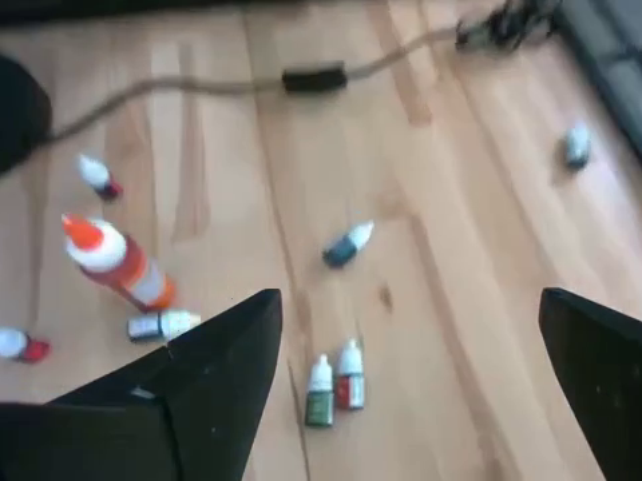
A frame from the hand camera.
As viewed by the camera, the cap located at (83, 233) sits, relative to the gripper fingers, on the left.
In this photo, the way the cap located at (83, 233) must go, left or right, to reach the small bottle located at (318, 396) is right.
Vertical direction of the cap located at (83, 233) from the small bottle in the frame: up
